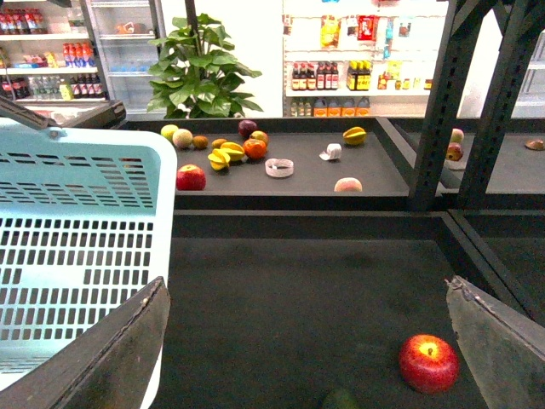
The distance separating pixel (410,202) and the back shelf near (306,182) is roughly 35.4 cm.
Along the camera's viewing axis, pixel (294,326) is 61.5 cm out.
The distance from the camera to pixel (11,169) comes out to 38.1 cm.
The scene depth at the back shelf near (306,182) is 110.5 cm.
